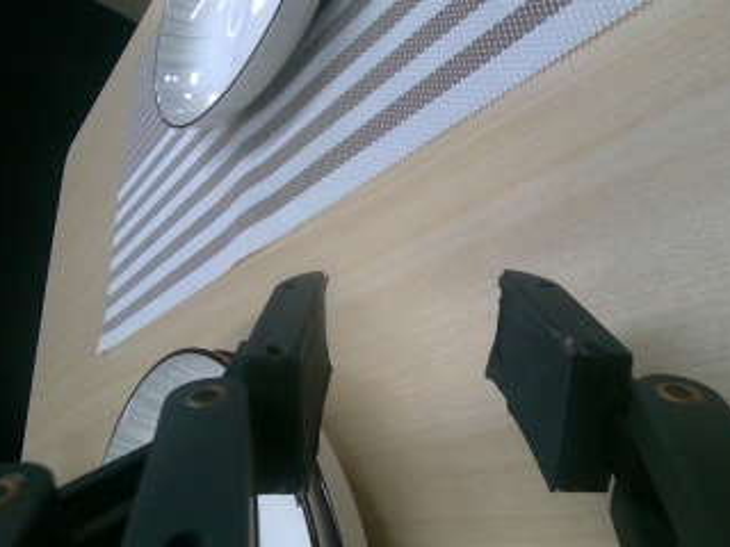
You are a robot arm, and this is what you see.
Input: Distance from camera to point column 26, row 92 minus distance to point column 660, row 333: what is it? I need it in centimetres. Answer in JSON.
Output: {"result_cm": 123.3}
Input: Say the depth of point column 304, row 470. I need it in centimetres. Answer in JSON.
Output: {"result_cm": 7.8}
Input: Which one's further back, point column 635, row 260 or point column 14, row 33? Answer in JSON.
Output: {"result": "point column 14, row 33"}
Input: How far into the scene is point column 231, row 124, counting from the camera? I need it in centimetres. Answer in JSON.
Output: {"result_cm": 29.9}
Input: How far from the camera would you say point column 124, row 85 is? I need it in centimetres. Answer in JSON.
Output: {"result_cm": 52.0}
Input: how far is point column 124, row 85 from point column 660, row 333 in real life
I need it in centimetres. Answer in JSON.
Output: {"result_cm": 56.1}
Input: How far are point column 635, row 260 and point column 231, row 124 from each other? I need it in centimetres. Answer in JSON.
Output: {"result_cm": 24.8}
